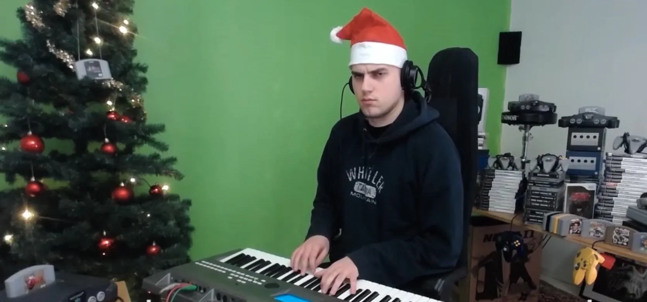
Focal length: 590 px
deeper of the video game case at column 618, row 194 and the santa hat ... the video game case
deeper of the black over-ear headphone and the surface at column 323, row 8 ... the surface at column 323, row 8
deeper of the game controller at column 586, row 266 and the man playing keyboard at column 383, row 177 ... the game controller
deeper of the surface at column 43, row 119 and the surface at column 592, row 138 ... the surface at column 592, row 138
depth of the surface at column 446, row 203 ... 176 centimetres
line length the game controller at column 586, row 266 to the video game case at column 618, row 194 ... 39 centimetres
